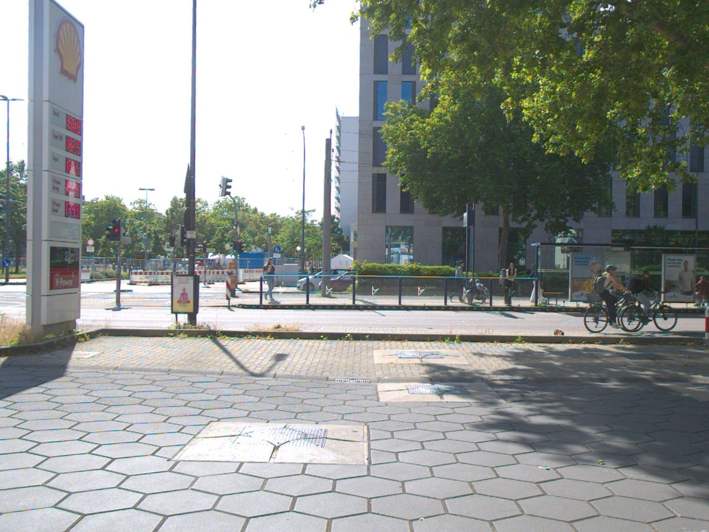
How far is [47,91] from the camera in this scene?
44.6 feet

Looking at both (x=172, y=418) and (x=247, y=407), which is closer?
(x=172, y=418)

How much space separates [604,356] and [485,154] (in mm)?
38035

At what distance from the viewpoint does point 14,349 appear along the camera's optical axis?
455 inches

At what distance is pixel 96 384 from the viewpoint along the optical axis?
9.38 m

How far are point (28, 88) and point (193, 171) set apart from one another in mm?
5213

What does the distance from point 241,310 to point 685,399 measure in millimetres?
20600

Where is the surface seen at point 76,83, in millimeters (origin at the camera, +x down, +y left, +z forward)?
(-3444, 5505, 14785)

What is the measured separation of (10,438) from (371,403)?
3818 millimetres

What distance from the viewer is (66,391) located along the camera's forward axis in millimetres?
8876

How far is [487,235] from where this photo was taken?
64.7 metres

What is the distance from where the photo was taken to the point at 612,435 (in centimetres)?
696

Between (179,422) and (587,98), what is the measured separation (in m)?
10.7

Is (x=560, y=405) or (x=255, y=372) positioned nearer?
(x=560, y=405)

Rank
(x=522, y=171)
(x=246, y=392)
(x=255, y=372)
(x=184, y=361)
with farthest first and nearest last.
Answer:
(x=522, y=171)
(x=184, y=361)
(x=255, y=372)
(x=246, y=392)

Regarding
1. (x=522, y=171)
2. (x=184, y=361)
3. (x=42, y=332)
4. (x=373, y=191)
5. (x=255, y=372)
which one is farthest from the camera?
(x=373, y=191)

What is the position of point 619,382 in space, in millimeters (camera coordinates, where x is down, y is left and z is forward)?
(1593, -3824, 10455)

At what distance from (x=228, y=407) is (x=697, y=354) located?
29.2ft

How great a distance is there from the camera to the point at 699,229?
64.0 meters

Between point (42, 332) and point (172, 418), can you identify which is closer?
point (172, 418)

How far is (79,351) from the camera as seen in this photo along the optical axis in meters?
12.5

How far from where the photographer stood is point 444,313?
26.6 metres

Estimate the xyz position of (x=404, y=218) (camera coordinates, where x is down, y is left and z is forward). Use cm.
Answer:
(-401, -444, 6499)
